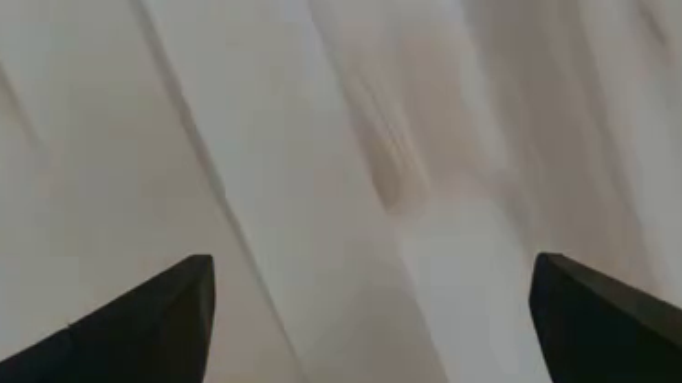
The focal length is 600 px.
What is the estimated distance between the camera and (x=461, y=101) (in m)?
0.189

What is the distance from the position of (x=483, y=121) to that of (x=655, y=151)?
0.063 m

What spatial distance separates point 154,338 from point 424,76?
0.131 metres

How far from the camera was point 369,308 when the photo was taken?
19.9 cm

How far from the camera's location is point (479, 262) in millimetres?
202

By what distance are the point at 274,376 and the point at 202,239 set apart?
53mm

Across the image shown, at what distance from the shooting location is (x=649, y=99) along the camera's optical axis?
200 mm

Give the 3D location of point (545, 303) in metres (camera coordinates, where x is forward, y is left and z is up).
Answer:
(0.103, -0.035, -0.019)

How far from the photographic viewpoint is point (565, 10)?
0.188m

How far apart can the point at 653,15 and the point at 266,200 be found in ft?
0.451

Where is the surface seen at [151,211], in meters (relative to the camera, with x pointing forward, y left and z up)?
(0.179, 0.057, -0.006)

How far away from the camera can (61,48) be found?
165 millimetres

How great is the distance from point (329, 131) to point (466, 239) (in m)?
0.059

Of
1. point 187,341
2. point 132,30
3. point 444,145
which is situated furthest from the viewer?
point 444,145

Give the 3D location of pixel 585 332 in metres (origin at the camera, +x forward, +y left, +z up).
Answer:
(0.090, -0.036, -0.021)

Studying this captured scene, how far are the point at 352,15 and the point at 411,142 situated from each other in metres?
0.043

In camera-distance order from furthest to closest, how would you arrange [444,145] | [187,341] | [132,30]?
[444,145]
[132,30]
[187,341]

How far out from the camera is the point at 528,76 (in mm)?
191

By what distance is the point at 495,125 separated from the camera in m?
0.192

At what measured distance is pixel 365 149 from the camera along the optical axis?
18.7 centimetres

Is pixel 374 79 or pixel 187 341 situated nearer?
pixel 187 341

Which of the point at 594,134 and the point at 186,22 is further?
the point at 594,134
